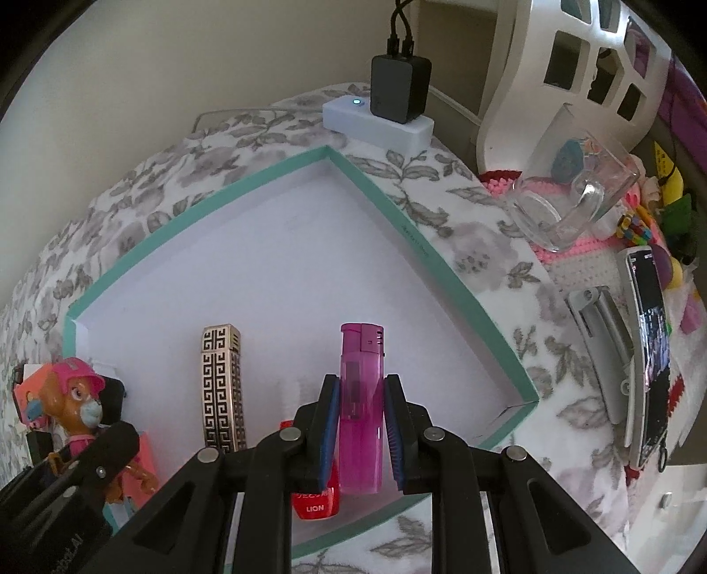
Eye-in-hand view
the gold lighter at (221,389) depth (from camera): 12.9 centimeters
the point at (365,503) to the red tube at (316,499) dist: 3.0 centimeters
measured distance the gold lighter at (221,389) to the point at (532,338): 19.1 centimeters
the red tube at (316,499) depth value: 10.4 centimeters
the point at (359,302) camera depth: 16.4 centimeters
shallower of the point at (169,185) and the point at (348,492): the point at (348,492)
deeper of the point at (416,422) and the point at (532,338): the point at (532,338)
